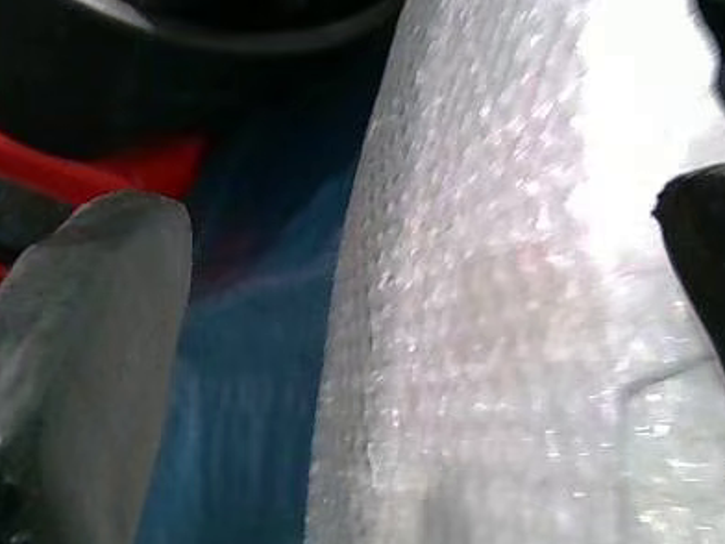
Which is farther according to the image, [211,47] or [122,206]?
[211,47]

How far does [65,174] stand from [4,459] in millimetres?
528

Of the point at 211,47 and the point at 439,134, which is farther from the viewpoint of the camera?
the point at 211,47

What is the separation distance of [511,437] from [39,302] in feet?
0.353

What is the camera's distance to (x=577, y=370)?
13.8cm

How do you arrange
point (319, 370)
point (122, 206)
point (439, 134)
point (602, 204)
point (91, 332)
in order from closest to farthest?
point (91, 332) < point (122, 206) < point (602, 204) < point (439, 134) < point (319, 370)

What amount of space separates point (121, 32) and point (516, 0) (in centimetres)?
16.6

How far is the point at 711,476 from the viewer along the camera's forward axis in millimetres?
106

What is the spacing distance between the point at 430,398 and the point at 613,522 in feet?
0.202

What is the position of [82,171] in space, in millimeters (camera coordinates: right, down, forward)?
(-201, -73, 536)

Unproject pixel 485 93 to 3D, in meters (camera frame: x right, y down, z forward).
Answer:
(0.031, -0.046, 0.184)

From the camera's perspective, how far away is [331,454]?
0.219 metres

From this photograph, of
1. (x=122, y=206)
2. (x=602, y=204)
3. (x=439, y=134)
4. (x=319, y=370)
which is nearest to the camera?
(x=122, y=206)

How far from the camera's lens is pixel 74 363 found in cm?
6.3

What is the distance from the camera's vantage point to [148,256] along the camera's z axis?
3.13 inches

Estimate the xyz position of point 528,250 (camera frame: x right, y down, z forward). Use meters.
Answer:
(0.036, -0.005, 0.159)

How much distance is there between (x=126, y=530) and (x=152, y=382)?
0.015 meters

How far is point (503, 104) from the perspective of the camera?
177mm

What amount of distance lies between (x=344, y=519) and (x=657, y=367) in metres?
0.111

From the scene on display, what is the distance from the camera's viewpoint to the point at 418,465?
0.178 m

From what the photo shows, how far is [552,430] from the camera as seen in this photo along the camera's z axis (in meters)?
0.140

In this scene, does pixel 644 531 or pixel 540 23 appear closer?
pixel 644 531

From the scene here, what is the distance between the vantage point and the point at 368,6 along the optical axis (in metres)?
0.290
